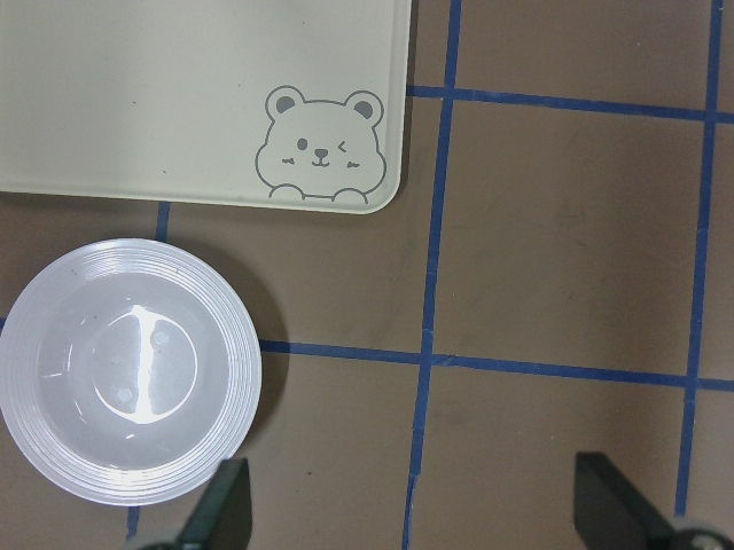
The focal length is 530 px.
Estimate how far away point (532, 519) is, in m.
0.475
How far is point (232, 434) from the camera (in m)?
0.452
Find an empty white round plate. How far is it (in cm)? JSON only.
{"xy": [126, 401], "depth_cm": 46.8}
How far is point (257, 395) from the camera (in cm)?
45.2
